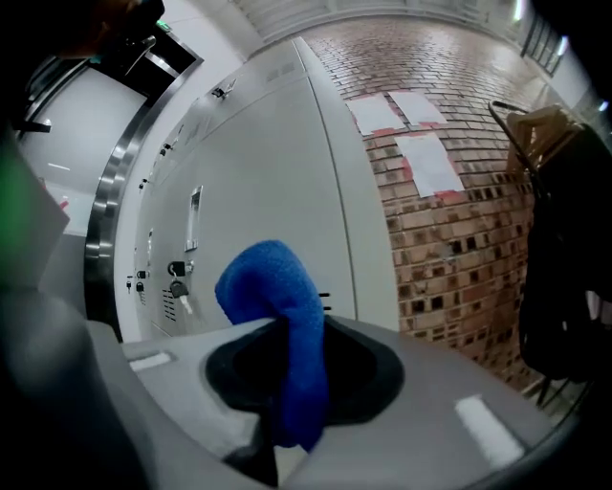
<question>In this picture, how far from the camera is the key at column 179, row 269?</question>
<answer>170 millimetres.</answer>
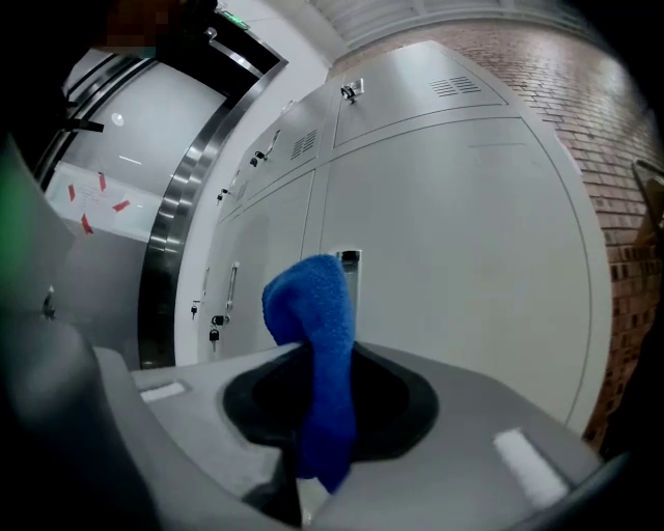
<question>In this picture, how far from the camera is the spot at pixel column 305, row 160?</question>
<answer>265 millimetres.</answer>
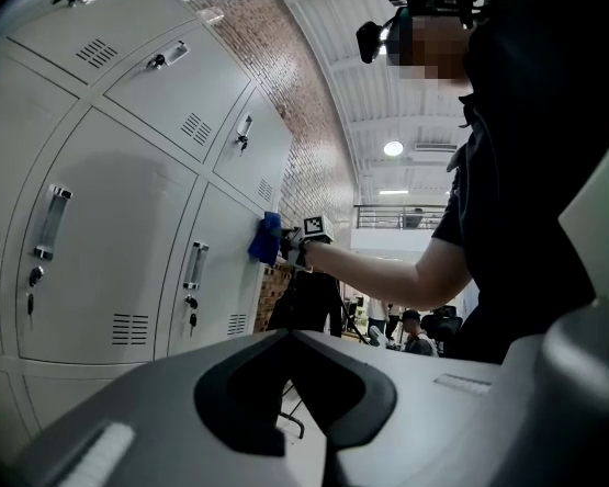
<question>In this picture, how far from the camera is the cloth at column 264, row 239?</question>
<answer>530 millimetres.</answer>
